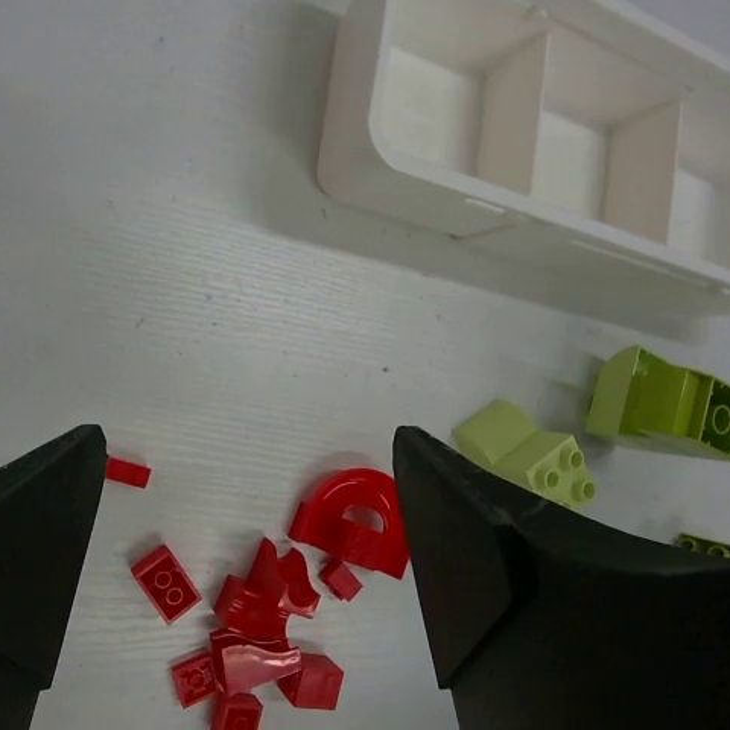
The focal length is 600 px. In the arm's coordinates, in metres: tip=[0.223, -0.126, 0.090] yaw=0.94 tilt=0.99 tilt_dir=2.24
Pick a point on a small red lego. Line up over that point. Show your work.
Small red lego: at (160, 574)
Spot straight below the gripper: (179, 425)
Error right in the picture ≈ -0.008 m
Error up in the picture ≈ -0.054 m
Picture right, in the arm's axes = (cos(yaw), sin(yaw)) = (cos(0.94), sin(0.94)) = (0.590, 0.808)
Picture up, in the arm's axes = (-sin(yaw), cos(yaw)) = (-0.808, 0.590)
Move = error right × picture right + error up × picture up = -0.008 × (0.590, 0.808) + (-0.054) × (-0.808, 0.590) = (0.039, -0.038) m
Goal = tip + move = (0.223, -0.126) + (0.039, -0.038) = (0.262, -0.164) m
Distance to move = √(0.039² + (-0.038)²) = 0.054 m
Lined up to begin with (within 0.02 m)? 0.054 ≥ 0.02, so no
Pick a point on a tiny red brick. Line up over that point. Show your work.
Tiny red brick: at (119, 470)
Spot straight below the gripper: (179, 425)
Error right in the picture ≈ -0.024 m
Error up in the picture ≈ -0.015 m
Picture right, in the arm's axes = (cos(yaw), sin(yaw)) = (cos(0.94), sin(0.94)) = (0.590, 0.808)
Picture up, in the arm's axes = (-sin(yaw), cos(yaw)) = (-0.808, 0.590)
Move = error right × picture right + error up × picture up = -0.024 × (0.590, 0.808) + (-0.015) × (-0.808, 0.590) = (-0.002, -0.028) m
Goal = tip + move = (0.223, -0.126) + (-0.002, -0.028) = (0.221, -0.154) m
Distance to move = √((-0.002)² + (-0.028)²) = 0.028 m
Lined up to begin with (within 0.02 m)? 0.028 ≥ 0.02, so no
